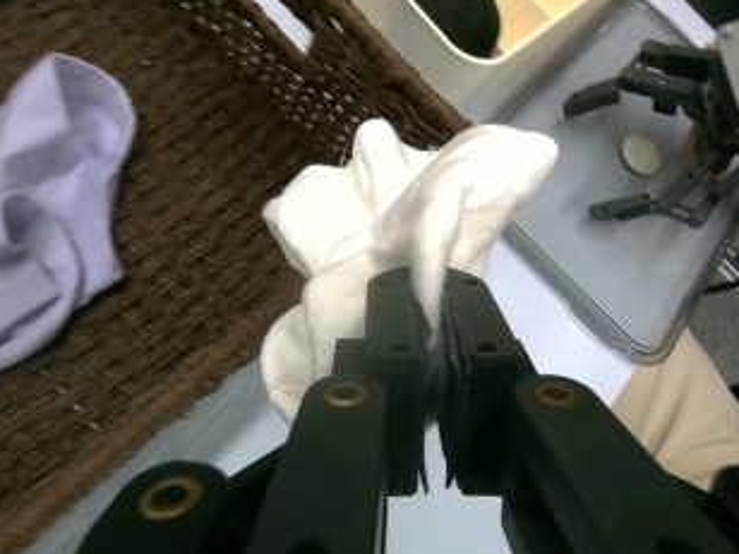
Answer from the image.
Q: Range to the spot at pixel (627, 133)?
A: 41.6 centimeters
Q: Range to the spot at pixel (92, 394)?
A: 25.1 centimeters
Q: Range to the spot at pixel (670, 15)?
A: 47.2 centimeters
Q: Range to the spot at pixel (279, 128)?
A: 32.2 centimeters
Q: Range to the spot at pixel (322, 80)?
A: 25.9 centimeters
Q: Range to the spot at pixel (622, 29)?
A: 44.9 centimeters
